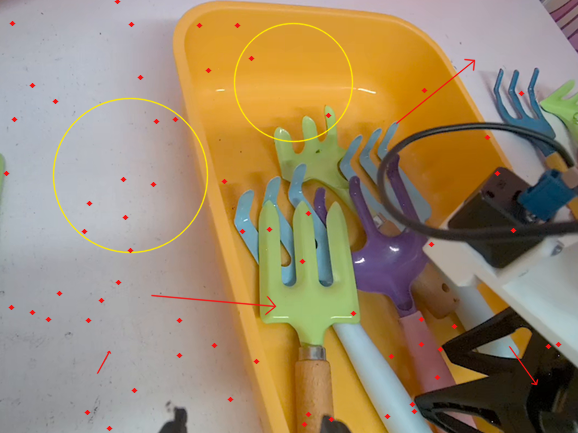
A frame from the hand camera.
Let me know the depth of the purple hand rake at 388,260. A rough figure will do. roughly 28 cm
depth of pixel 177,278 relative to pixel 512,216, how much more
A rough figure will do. roughly 7 cm
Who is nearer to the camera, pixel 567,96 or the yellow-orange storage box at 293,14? the yellow-orange storage box at 293,14
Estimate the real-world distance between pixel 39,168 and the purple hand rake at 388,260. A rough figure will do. roughly 26 cm
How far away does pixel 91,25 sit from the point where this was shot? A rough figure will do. roughly 31 cm
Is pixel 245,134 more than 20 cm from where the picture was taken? yes
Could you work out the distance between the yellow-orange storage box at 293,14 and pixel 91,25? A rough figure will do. roughly 17 cm
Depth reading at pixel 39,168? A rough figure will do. roughly 24 cm
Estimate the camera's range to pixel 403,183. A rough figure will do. roughly 32 cm
